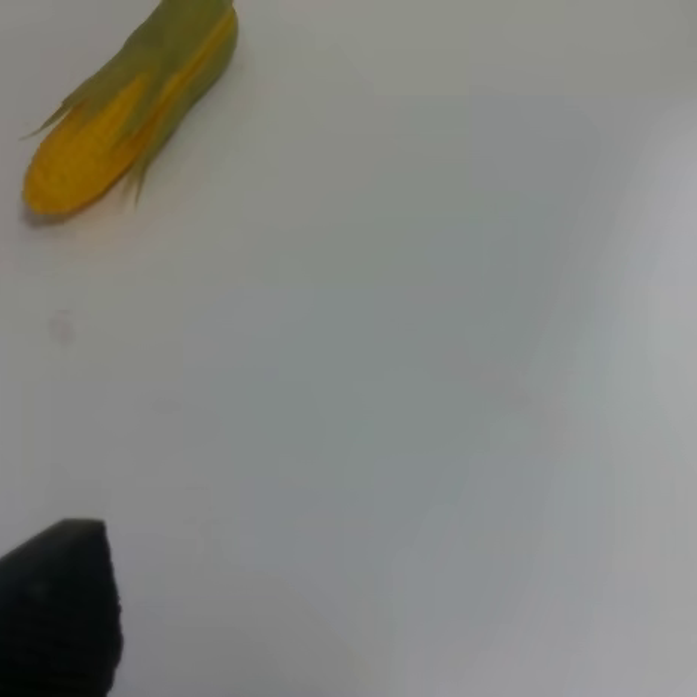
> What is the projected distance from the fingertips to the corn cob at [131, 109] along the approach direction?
39.7 centimetres
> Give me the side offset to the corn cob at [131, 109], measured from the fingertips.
16.8 centimetres left
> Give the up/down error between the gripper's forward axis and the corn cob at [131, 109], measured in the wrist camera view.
0.9 centimetres up
